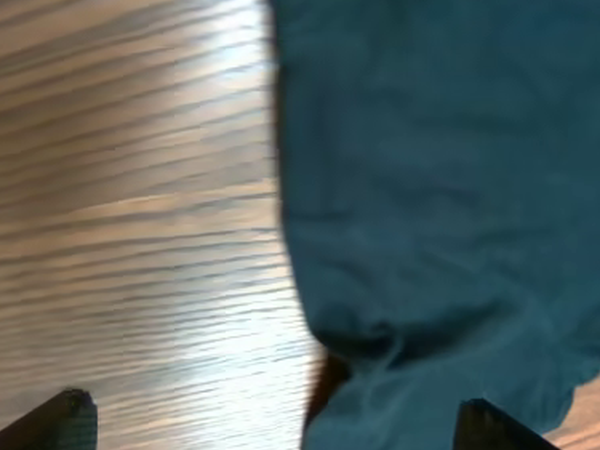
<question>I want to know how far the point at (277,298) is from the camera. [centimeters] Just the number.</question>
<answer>21.3</answer>
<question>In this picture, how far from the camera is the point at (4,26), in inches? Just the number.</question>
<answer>6.2</answer>
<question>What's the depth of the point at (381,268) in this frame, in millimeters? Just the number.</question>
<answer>220</answer>
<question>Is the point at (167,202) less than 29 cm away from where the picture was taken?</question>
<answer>Yes.</answer>
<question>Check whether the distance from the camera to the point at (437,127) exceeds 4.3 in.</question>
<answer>Yes.</answer>
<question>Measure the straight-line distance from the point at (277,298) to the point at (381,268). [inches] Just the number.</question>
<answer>1.8</answer>
